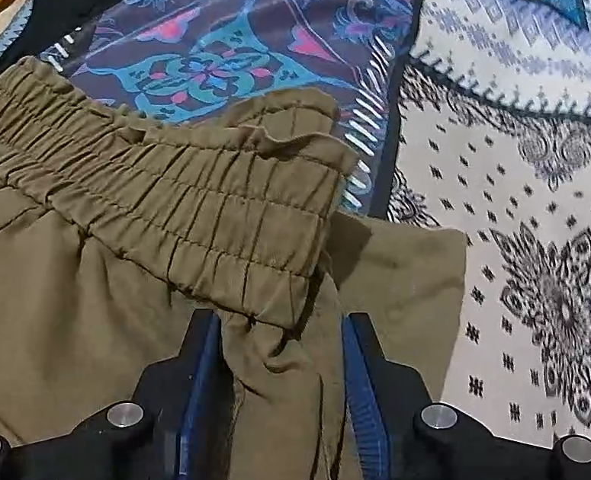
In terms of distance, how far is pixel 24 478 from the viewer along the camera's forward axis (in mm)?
62

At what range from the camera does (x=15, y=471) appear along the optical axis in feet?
0.206

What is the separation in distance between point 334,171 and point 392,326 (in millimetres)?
46

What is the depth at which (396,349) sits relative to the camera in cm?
12.6

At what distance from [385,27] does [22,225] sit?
22.9cm

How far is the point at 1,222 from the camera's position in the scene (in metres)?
0.140

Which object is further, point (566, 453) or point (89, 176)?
point (89, 176)

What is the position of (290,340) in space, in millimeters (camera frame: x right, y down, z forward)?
(-1, 26, 117)

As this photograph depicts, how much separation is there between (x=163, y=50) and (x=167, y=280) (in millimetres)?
188

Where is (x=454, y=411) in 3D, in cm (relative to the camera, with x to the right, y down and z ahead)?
(2.9, 3.1, 7.8)

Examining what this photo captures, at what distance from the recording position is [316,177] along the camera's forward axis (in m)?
0.129

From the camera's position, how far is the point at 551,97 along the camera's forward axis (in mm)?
267

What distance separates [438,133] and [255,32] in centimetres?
12.4

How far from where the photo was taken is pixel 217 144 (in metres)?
0.139

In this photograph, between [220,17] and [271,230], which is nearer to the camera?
[271,230]

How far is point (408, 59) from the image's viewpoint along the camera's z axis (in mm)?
268

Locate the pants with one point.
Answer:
(62, 288)

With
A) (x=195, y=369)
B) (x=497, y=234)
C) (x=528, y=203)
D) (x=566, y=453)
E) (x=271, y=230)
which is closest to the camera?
(x=566, y=453)
